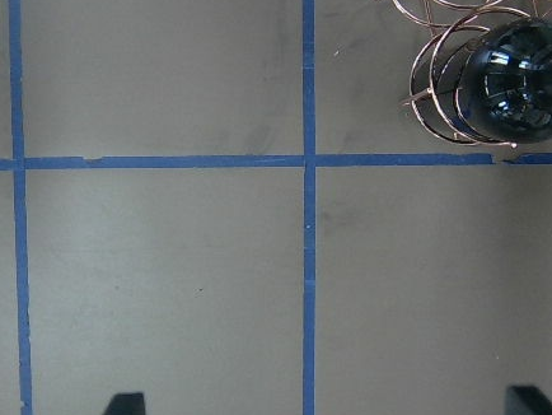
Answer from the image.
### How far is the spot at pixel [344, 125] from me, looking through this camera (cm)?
48.7 cm

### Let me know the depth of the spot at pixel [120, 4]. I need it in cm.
47.8 cm

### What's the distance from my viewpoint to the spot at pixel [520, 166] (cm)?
48.9 cm

